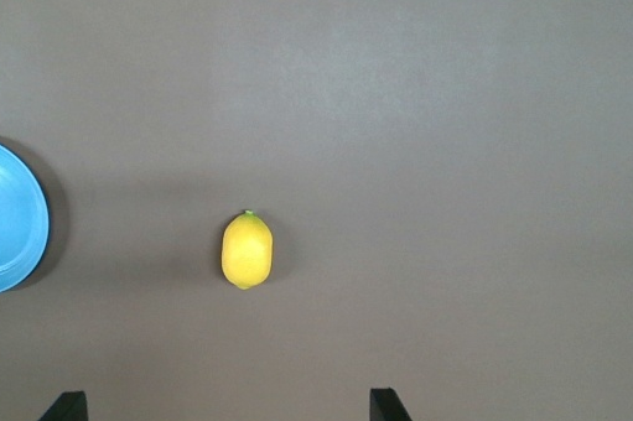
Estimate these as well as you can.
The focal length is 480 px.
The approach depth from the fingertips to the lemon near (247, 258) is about 0.380 m.
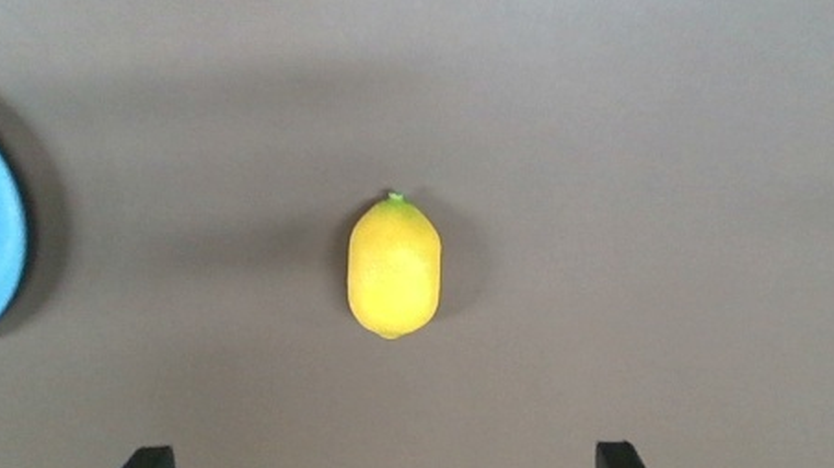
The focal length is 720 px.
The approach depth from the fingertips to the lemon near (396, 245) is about 0.268 m.
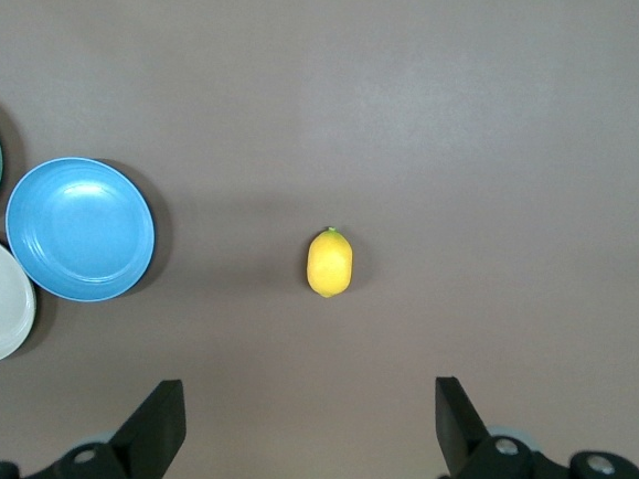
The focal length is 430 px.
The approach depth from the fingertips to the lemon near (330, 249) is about 0.386 m.
